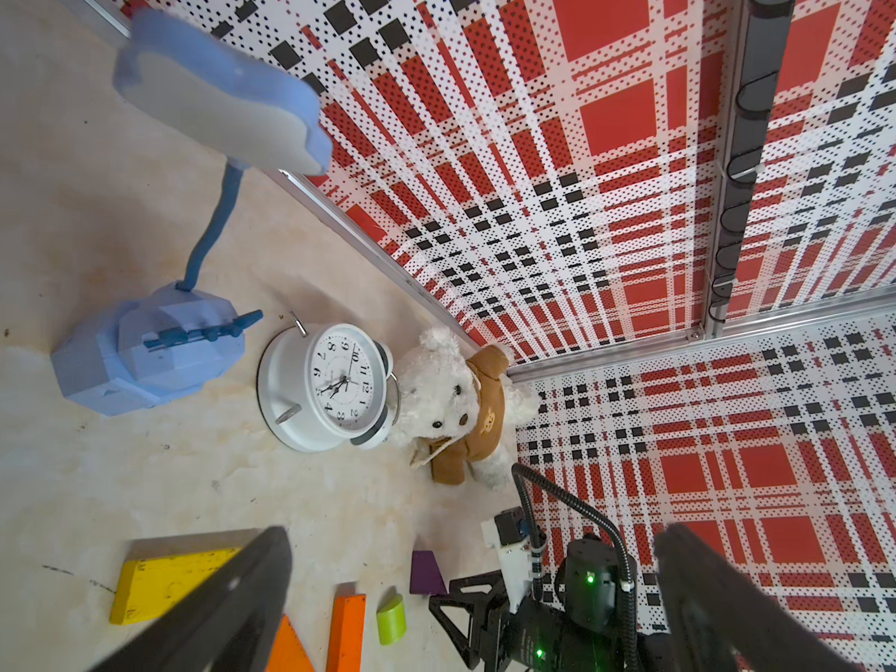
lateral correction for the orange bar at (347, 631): Left
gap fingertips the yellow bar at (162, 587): 24.5 cm
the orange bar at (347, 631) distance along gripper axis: 12.6 cm
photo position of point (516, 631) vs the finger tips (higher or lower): Lower
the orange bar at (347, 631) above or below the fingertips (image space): Below
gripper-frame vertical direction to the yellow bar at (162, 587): Down
